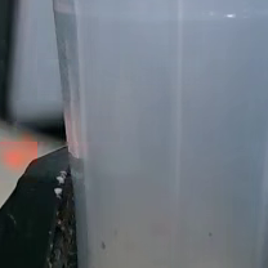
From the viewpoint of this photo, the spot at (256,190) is 7.2 cm away.
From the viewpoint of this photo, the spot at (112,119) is 7.0 cm away.
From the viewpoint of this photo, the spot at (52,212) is 7.3 cm away.
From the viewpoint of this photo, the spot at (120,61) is 6.7 cm away.
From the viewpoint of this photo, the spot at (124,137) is 7.0 cm away.
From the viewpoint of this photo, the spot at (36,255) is 6.6 cm away.
